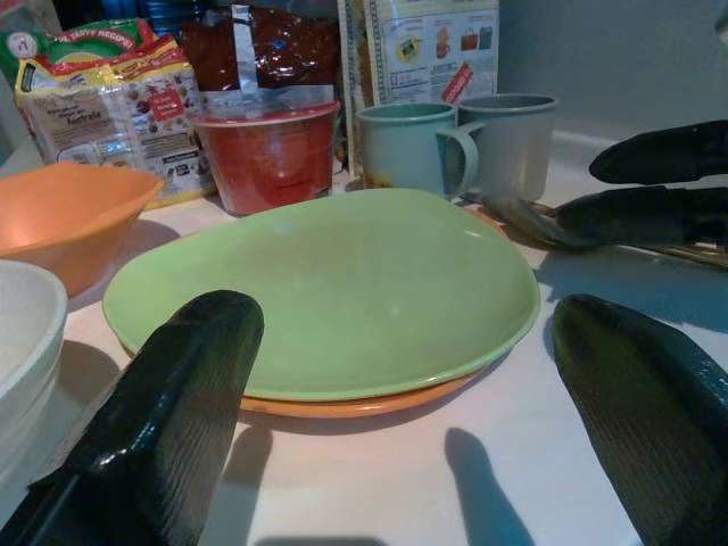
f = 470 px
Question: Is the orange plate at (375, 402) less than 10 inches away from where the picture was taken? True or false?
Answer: True

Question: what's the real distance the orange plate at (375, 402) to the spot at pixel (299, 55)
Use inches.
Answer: Approx. 15.5 inches

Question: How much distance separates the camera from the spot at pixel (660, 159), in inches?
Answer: Approx. 7.8 inches

